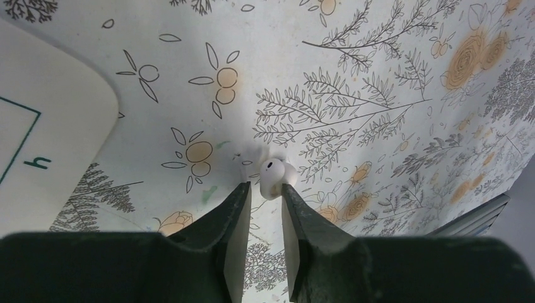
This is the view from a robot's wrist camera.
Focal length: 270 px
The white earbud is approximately 21 millimetres in width.
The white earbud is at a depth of 149 millimetres.
